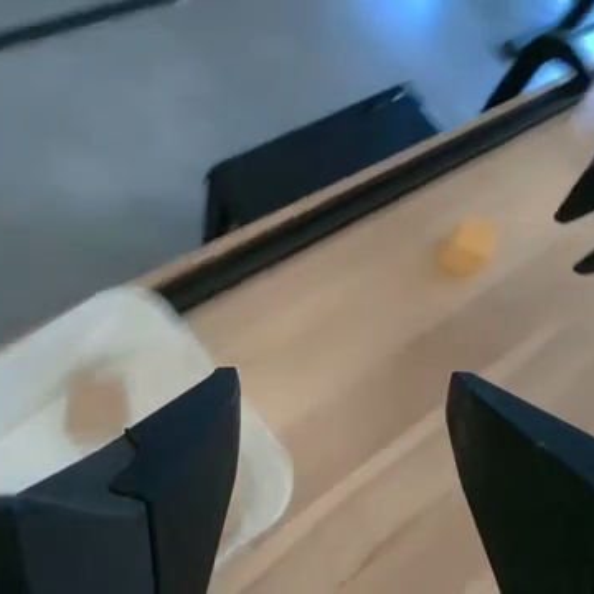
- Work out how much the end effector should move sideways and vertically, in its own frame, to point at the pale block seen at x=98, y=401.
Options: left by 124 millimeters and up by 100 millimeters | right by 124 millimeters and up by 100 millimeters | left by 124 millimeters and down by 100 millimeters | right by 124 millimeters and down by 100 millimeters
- left by 124 millimeters and down by 100 millimeters
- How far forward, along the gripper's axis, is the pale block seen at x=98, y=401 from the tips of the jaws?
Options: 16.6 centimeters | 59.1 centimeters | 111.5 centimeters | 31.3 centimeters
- 16.6 centimeters
